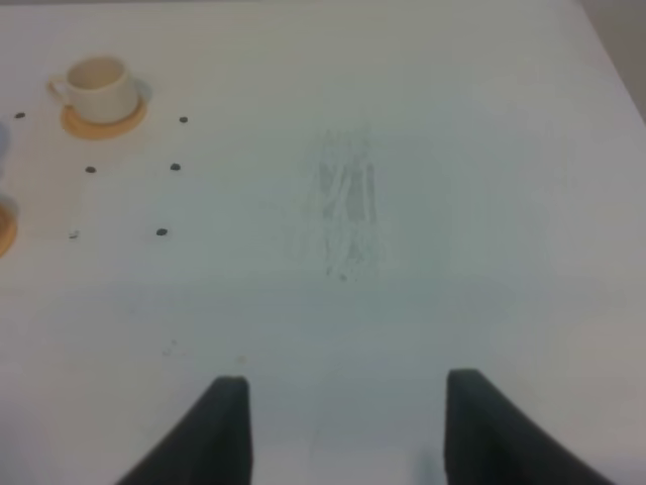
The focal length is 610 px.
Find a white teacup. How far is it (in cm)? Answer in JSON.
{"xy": [97, 86], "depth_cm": 54.2}
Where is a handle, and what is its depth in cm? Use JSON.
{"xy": [55, 81], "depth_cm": 53.4}
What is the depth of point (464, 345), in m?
0.40
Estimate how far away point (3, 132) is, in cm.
54.1
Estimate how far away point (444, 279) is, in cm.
42.9
